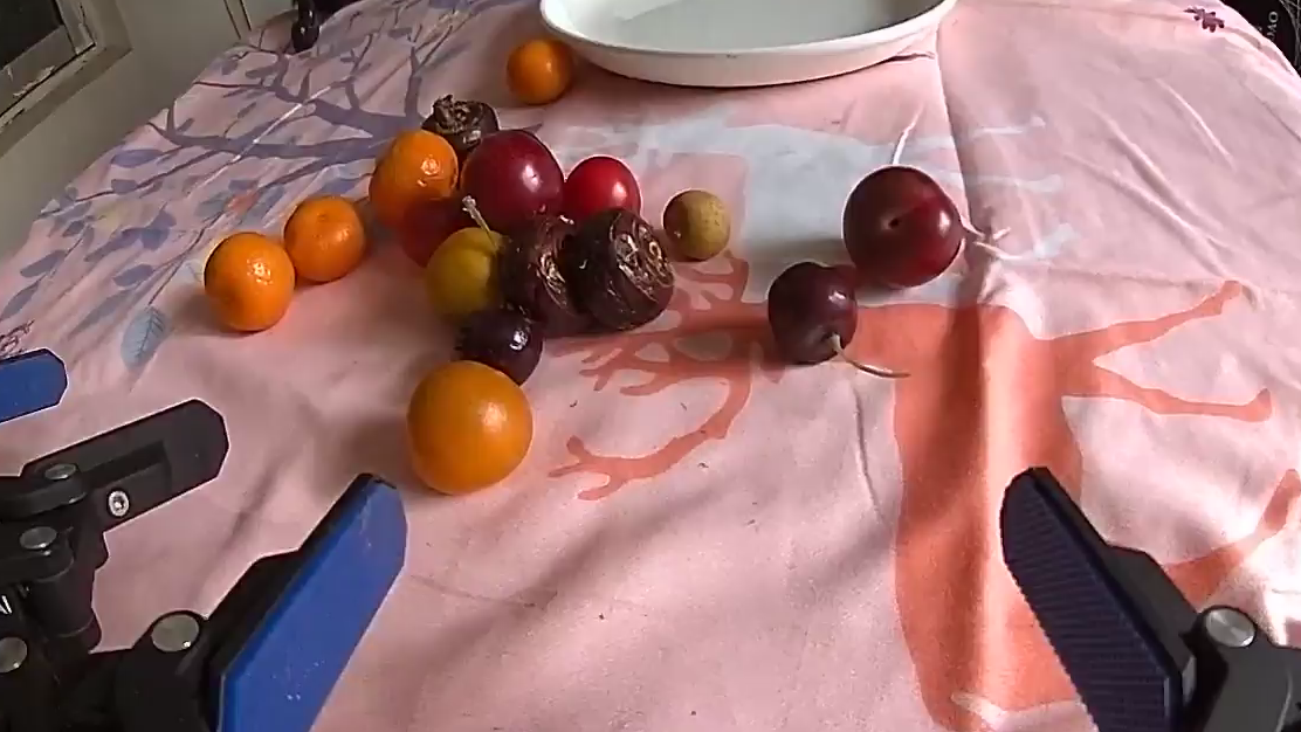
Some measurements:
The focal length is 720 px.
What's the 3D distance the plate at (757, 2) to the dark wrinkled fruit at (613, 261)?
The vector from the plate at (757, 2) to the dark wrinkled fruit at (613, 261) has a length of 29.2 centimeters.
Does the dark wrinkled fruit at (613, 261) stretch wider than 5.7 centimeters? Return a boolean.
false
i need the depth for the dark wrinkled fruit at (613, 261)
Relative to the camera, the dark wrinkled fruit at (613, 261) sits at a depth of 21.9 centimeters.
